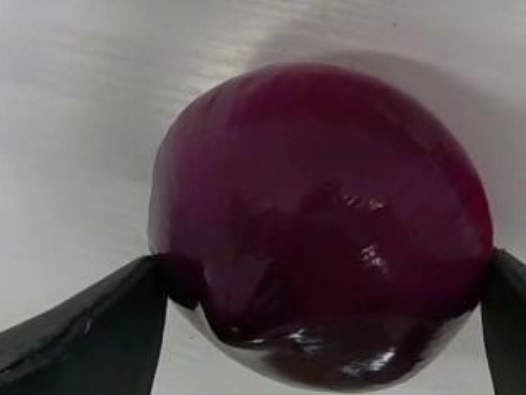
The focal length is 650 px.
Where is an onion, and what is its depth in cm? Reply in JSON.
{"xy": [322, 231], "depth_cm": 12.0}
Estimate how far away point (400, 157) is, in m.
0.126
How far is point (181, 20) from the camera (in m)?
0.168
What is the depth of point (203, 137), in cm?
13.0
